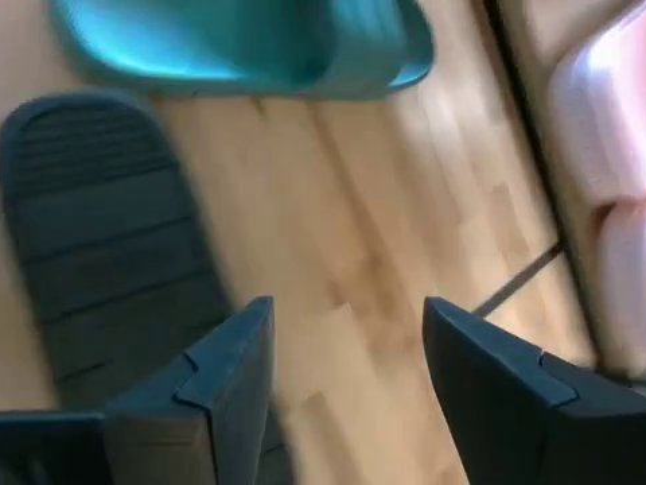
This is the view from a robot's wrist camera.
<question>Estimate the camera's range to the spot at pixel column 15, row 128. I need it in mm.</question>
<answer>Approx. 189 mm.</answer>
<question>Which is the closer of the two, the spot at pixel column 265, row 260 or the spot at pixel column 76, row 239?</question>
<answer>The spot at pixel column 76, row 239.</answer>
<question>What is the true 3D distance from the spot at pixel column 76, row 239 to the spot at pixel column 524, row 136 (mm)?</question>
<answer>Approx. 408 mm.</answer>
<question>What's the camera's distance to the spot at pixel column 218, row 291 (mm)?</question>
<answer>Approx. 224 mm.</answer>
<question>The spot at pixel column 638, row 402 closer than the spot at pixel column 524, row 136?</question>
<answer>Yes.</answer>
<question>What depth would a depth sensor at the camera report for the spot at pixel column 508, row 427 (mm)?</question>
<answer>Approx. 71 mm.</answer>
